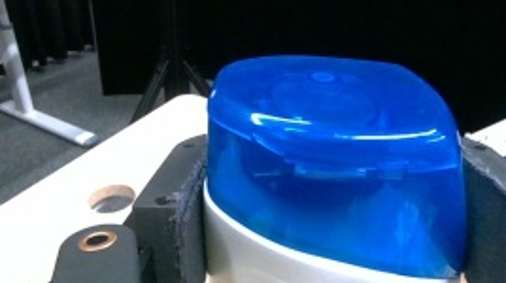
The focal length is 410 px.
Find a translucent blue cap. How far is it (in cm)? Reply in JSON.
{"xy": [335, 166], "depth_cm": 6.8}
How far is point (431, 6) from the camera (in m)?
1.092
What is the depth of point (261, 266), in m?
0.074
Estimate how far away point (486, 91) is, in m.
1.101
